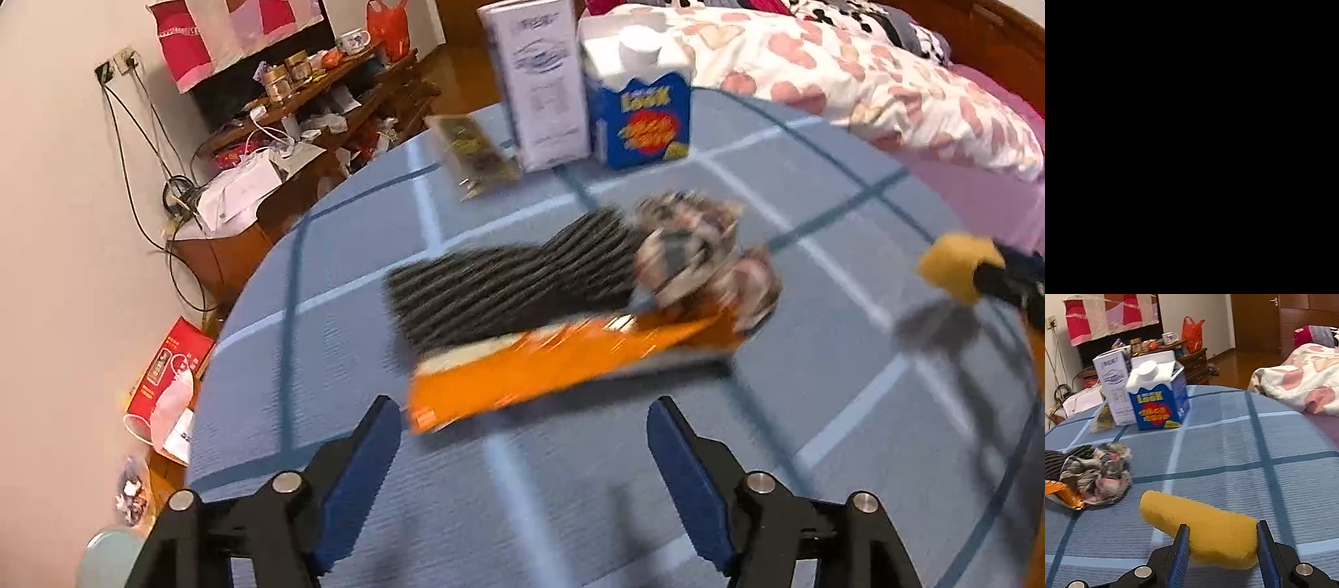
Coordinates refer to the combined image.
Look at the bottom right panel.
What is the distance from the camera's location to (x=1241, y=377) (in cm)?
250.0

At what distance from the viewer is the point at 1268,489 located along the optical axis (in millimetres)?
193

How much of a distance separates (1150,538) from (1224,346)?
394.4cm

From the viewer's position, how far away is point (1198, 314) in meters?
2.828

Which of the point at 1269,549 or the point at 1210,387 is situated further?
the point at 1210,387

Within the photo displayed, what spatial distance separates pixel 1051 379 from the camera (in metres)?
1.342

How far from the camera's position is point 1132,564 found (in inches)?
6.28

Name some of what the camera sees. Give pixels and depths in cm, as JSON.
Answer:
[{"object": "yellow sponge", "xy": [1200, 528], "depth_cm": 11.3}, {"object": "wrapper", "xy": [1049, 490], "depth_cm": 22.0}]

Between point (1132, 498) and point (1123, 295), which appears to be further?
point (1123, 295)

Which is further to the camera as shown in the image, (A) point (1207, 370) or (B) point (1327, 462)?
(A) point (1207, 370)

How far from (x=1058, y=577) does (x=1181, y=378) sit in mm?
312

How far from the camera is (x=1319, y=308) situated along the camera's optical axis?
2297 mm

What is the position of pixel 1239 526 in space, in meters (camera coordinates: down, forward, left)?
(0.044, 0.110, -0.024)

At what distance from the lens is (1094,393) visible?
3.721 ft

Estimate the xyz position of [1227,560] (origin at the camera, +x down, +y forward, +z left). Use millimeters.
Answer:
(61, 103, -17)

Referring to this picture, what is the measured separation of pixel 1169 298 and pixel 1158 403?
2.542 metres

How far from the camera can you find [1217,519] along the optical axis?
11.6 cm

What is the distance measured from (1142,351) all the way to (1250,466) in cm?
154.0
